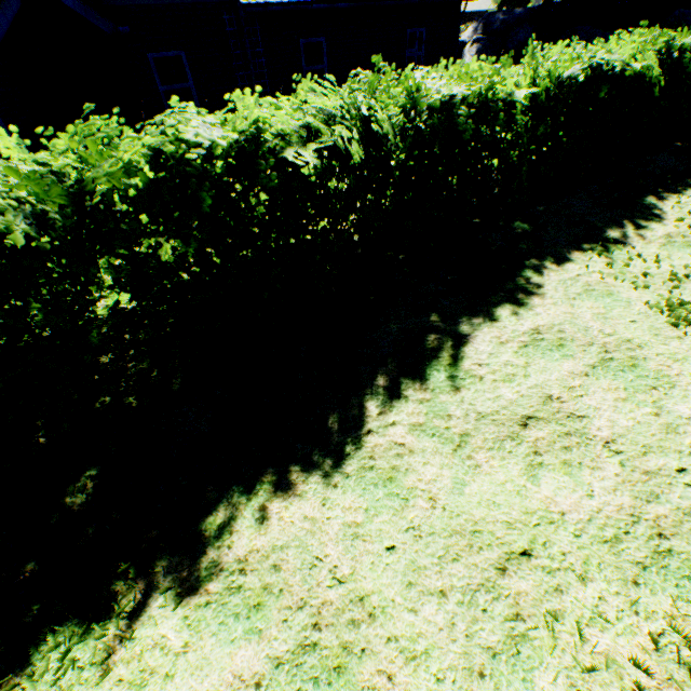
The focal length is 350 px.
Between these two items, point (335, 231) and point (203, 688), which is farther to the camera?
point (335, 231)

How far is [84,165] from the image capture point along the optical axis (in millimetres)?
2934

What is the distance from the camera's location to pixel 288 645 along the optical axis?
94.1 inches

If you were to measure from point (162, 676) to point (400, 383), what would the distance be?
3068 millimetres

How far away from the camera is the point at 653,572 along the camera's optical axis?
102 inches

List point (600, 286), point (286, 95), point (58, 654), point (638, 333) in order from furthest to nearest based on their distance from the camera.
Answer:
point (286, 95) → point (600, 286) → point (638, 333) → point (58, 654)

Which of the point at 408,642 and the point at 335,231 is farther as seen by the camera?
the point at 335,231

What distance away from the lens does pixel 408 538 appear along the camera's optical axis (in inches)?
113

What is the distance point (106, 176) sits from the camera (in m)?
2.78

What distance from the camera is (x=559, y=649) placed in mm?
2342

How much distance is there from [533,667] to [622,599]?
2.75 ft

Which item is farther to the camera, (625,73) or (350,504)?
(625,73)

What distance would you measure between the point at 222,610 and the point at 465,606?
5.93 ft

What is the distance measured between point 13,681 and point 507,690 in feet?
11.0

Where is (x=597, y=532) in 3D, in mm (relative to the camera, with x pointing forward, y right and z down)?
(2818, 2057, 1528)

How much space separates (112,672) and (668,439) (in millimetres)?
4861

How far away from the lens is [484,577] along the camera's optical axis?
267 cm

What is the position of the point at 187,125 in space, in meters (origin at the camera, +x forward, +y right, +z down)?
(3.13, -1.44, -1.99)

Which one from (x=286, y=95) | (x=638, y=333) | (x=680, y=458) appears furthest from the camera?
(x=286, y=95)

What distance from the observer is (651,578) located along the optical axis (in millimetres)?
2566

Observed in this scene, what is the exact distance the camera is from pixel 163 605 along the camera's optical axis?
8.68ft

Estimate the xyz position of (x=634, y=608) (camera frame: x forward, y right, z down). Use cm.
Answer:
(245, 205, 187)

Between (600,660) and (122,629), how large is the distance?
3.35m
